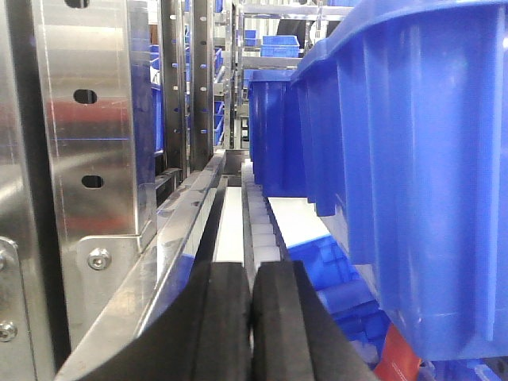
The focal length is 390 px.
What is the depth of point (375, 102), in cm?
19.7
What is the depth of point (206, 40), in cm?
89.4
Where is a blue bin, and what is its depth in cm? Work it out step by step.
Pixel: (274, 122)
Edge pixels: (270, 70), (280, 196)
Size in pixels = sqrt((280 - 270)^2 + (196 - 70)^2) = 126 px
Physical size: about 17.6 cm
Depth = focal length * physical size / size in pixels = 390 * 17.6 / 126 = 54.5 cm
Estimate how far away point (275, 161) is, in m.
0.548
